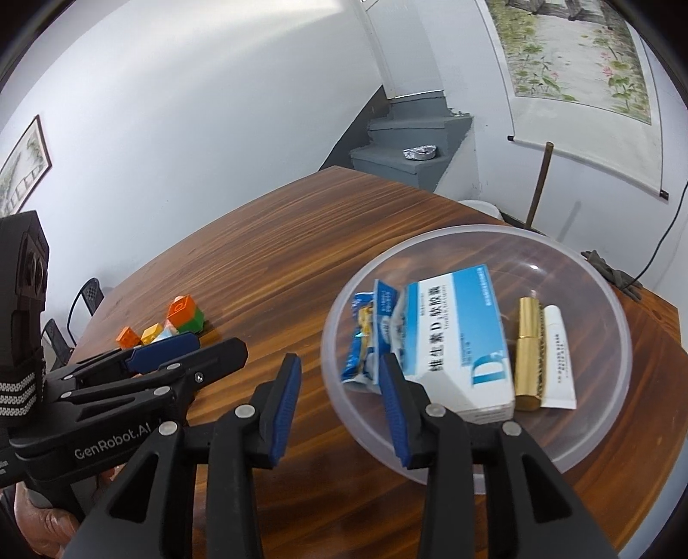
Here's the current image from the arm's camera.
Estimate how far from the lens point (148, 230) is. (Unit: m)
1.642 meters
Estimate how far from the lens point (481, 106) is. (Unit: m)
0.929 meters
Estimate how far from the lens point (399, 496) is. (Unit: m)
0.113 meters
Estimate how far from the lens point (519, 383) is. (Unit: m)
0.119 meters
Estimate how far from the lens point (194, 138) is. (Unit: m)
1.441 meters
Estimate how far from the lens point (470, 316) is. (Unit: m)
0.148 meters
